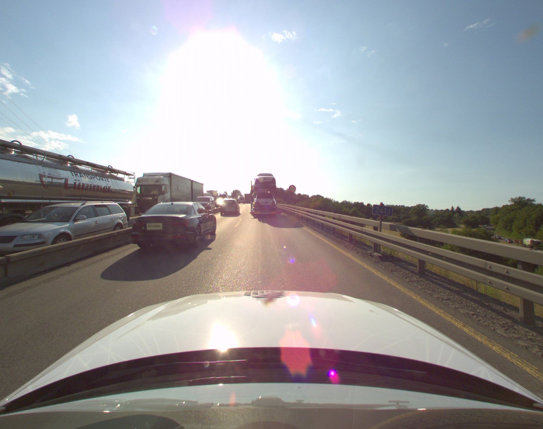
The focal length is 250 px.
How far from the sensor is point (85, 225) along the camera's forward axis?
754 centimetres

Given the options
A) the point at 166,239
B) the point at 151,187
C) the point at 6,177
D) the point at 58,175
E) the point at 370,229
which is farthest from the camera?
the point at 151,187

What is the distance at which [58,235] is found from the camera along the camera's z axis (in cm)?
646

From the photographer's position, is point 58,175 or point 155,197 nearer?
point 58,175

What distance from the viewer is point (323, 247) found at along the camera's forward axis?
26.1 feet

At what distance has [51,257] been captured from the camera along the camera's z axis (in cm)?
547

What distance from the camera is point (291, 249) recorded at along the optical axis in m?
7.63

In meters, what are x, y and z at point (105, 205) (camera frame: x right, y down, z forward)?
(-6.06, -0.34, 8.83)

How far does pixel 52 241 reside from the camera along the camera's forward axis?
6.34 metres

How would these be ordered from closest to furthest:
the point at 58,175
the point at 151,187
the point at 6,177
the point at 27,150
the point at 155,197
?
the point at 6,177, the point at 27,150, the point at 58,175, the point at 155,197, the point at 151,187

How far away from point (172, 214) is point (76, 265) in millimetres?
2458

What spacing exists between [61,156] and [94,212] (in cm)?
426

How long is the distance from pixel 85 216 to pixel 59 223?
2.40ft

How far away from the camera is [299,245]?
822cm

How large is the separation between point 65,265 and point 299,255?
5.72 meters

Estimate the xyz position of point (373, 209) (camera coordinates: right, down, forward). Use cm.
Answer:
(268, -15, 665)

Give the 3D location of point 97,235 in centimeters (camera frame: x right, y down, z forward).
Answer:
(-506, 59, 709)

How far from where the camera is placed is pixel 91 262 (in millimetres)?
5993

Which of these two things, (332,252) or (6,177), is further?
(6,177)

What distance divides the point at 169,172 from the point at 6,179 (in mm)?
14947

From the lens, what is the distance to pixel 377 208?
6645 millimetres

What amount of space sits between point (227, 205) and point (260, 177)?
5.39 m

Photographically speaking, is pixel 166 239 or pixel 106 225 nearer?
pixel 166 239
